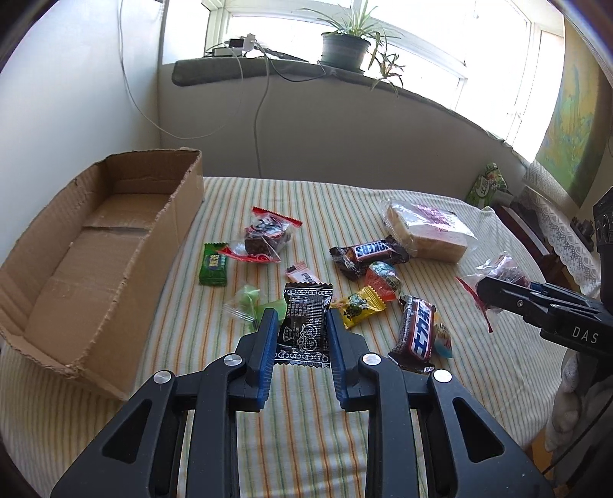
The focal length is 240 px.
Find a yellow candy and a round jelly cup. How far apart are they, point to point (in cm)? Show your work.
Yellow candy: pixel (358, 306), depth: about 18.6 cm
Round jelly cup: pixel (381, 277), depth: about 20.4 cm
Gap across the image: about 3.3 cm
Depth gap = 20.4 - 18.6 = 1.8 cm
Straight-line distance = sqrt(gap across the image^2 + depth gap^2) = sqrt(3.3^2 + 1.8^2) = 3.8 cm
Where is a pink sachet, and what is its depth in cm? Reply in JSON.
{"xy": [301, 272], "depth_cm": 20.9}
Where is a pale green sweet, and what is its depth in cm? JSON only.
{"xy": [249, 303], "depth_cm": 17.2}
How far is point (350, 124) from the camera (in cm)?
58.2
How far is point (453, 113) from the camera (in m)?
0.564
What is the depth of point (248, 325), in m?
0.168
